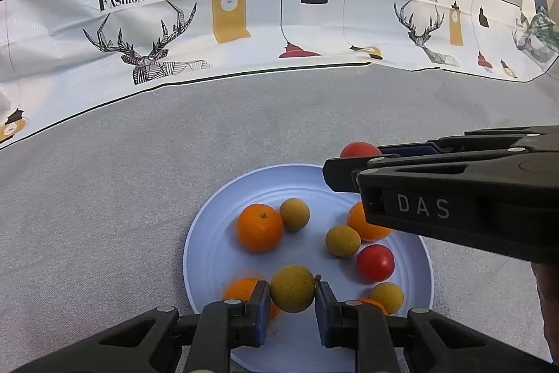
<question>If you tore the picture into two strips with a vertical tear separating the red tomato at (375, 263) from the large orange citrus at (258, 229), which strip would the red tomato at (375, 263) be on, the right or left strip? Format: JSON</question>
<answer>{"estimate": "right"}</answer>
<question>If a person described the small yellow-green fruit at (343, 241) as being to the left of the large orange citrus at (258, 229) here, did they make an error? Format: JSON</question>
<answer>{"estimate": "yes"}</answer>
